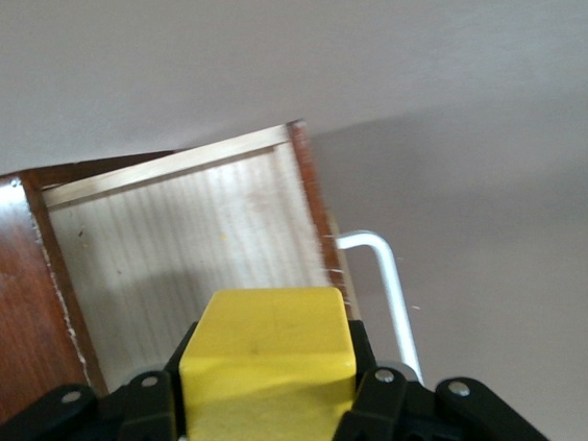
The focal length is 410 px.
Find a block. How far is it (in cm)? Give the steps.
Pixel: (270, 353)
Endpoints: (178, 368), (355, 363)
Size in the image = √((355 − 178)² + (368 − 363)²) = 177 px
True size ≈ 5.1 cm
Distance from the camera = focal length × true size / size in the image = 410 × 5.1 / 177 = 11.8 cm
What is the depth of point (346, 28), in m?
0.378
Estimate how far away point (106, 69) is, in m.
0.401
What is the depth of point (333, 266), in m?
0.228
